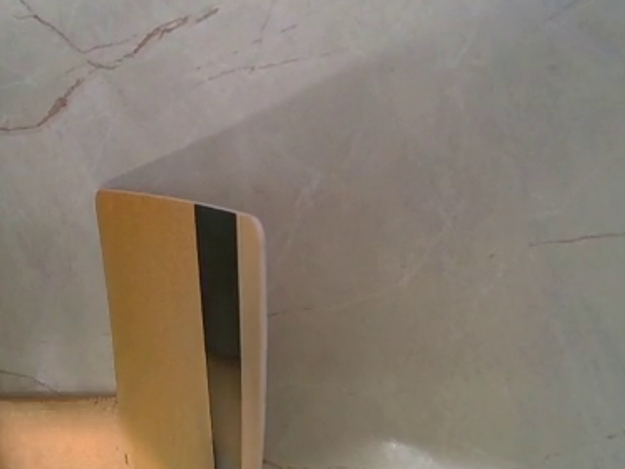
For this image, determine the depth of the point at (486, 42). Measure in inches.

Looks like 3.5 in.

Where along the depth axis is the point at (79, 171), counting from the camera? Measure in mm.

114 mm or so.

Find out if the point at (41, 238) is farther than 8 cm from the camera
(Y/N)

Y.

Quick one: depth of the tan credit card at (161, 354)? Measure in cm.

Close to 10.7 cm.

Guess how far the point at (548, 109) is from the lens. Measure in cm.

8.8 cm.

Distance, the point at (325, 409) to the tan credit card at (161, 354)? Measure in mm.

I get 29 mm.

